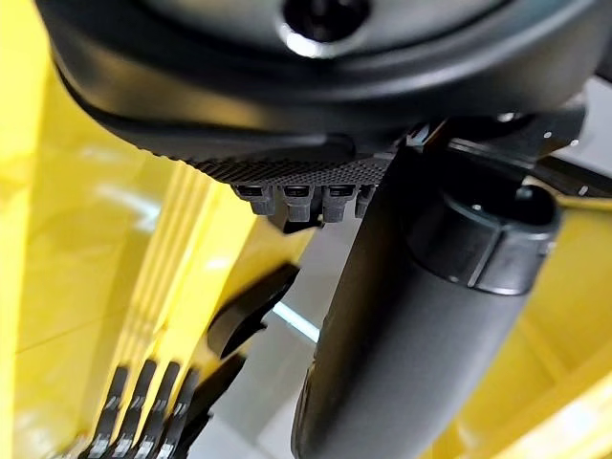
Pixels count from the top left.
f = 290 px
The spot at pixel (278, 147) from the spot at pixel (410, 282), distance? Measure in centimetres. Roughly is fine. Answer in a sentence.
The distance from the spot at pixel (278, 147) to the spot at pixel (410, 282) is 4 cm.

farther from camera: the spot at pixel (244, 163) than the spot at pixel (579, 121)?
Yes

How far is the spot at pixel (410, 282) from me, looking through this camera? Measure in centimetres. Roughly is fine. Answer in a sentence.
The image puts the spot at pixel (410, 282) at a depth of 6 cm.

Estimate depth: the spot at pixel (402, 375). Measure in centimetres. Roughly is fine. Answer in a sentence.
The spot at pixel (402, 375) lies at roughly 7 cm from the camera.

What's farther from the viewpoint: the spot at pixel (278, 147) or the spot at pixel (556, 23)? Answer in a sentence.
For the spot at pixel (278, 147) versus the spot at pixel (556, 23), the deeper object is the spot at pixel (278, 147).

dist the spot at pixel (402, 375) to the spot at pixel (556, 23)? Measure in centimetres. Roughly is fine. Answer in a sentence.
The straight-line distance between the spot at pixel (402, 375) and the spot at pixel (556, 23) is 7 cm.

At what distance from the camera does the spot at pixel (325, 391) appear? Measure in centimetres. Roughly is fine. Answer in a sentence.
The camera is separated from the spot at pixel (325, 391) by 9 cm.

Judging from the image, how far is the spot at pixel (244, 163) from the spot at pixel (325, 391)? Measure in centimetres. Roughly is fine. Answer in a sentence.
Measured in 3D, the distance from the spot at pixel (244, 163) to the spot at pixel (325, 391) is 7 cm.

